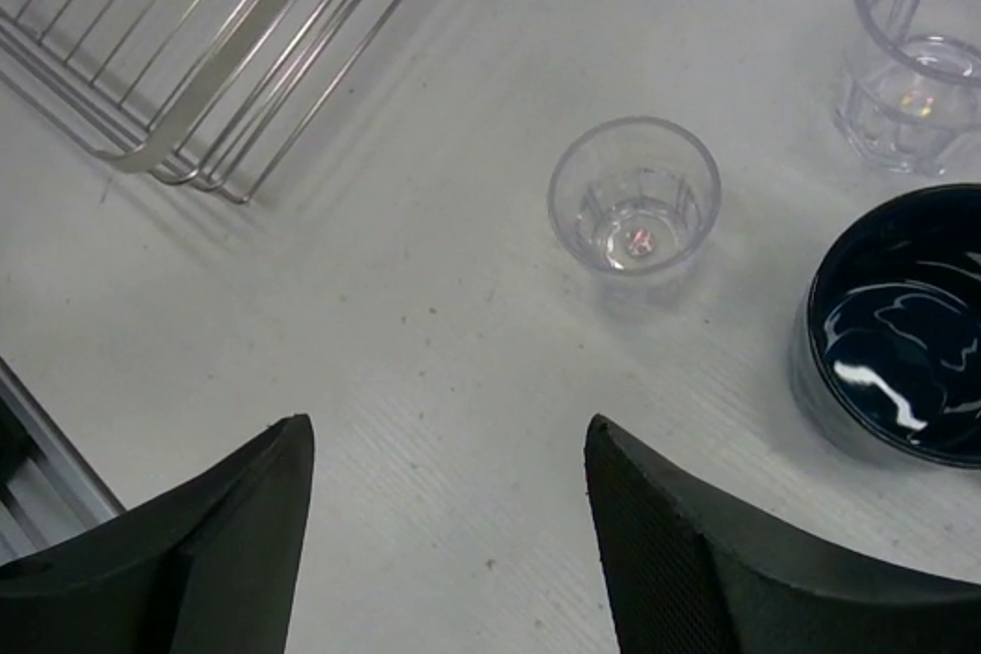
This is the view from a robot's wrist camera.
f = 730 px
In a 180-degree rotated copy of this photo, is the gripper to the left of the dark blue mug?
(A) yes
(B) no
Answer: B
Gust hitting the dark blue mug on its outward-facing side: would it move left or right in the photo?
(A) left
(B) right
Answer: A
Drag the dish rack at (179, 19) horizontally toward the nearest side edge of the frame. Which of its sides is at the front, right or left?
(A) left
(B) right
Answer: A
